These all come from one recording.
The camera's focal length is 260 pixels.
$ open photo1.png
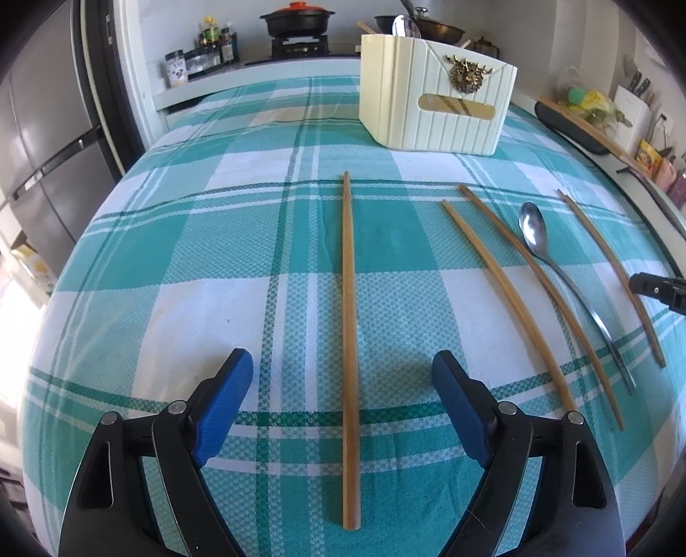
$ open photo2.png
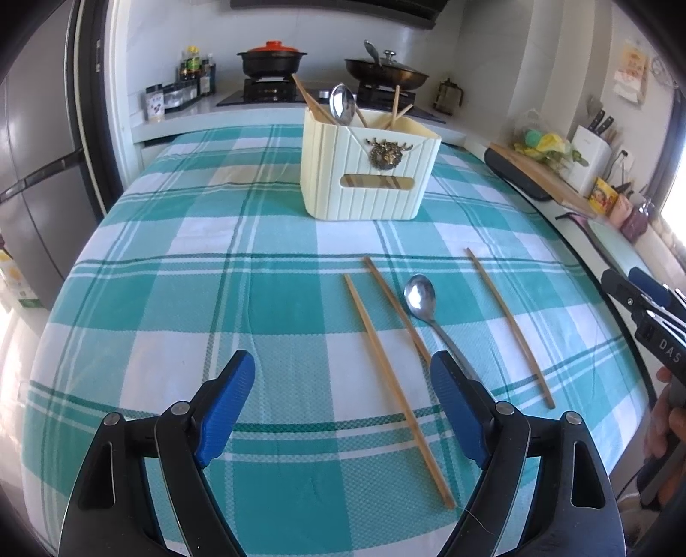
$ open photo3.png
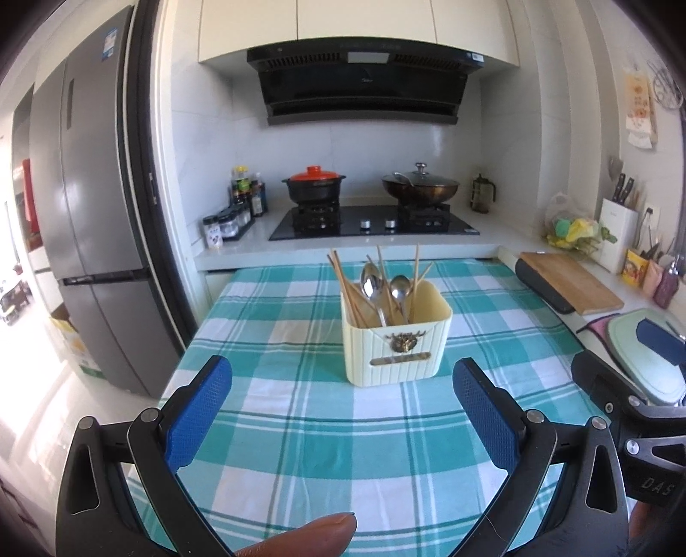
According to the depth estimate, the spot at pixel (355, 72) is 819 millimetres from the camera.
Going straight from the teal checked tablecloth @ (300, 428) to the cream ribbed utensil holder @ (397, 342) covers 189 millimetres.
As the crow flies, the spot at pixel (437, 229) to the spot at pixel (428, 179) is 195 millimetres.
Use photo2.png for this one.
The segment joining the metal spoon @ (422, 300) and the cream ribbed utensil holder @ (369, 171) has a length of 158 millimetres.
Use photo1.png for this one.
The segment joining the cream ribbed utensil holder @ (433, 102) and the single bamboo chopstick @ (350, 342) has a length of 237 millimetres.
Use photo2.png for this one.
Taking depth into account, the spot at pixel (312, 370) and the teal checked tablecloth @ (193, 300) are 130 millimetres apart.
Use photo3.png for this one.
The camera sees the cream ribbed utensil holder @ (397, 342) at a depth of 361 millimetres.
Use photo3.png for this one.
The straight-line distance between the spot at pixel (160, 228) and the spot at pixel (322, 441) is 727 millimetres.
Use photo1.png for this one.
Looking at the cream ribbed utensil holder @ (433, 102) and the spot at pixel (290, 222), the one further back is the cream ribbed utensil holder @ (433, 102).
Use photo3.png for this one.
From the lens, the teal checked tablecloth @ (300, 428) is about 342 millimetres away.
